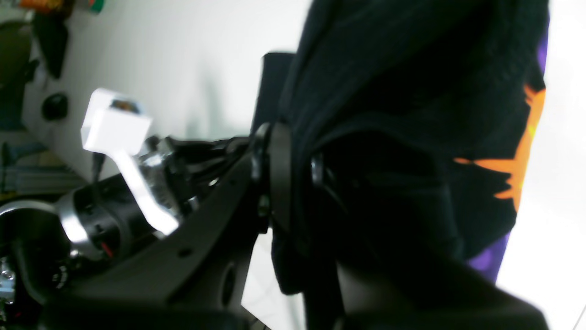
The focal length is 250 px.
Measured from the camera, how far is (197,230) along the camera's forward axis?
6.5cm

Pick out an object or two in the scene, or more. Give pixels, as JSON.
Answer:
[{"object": "cloth", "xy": [389, 68]}]

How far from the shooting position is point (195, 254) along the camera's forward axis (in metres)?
0.06
